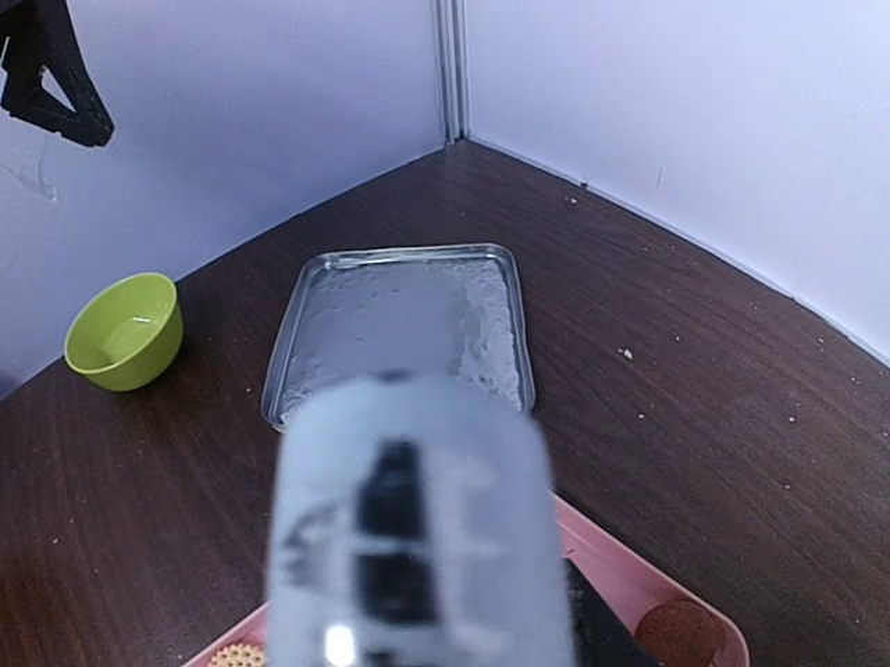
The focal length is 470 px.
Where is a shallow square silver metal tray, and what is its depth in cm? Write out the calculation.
Location: (437, 309)
Edge pixels: (275, 343), (523, 324)
Size in the image = sqrt((523 - 275)**2 + (343 - 324)**2) = 249 px
Actual size ~ 19.3 cm
Distance from the camera = focal length * actual size / size in the image = 470 * 19.3 / 249 = 36.4 cm
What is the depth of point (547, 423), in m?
0.298
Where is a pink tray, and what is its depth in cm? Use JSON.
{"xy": [626, 580], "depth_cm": 21.9}
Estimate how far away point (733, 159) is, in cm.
37.3
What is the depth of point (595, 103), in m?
0.461
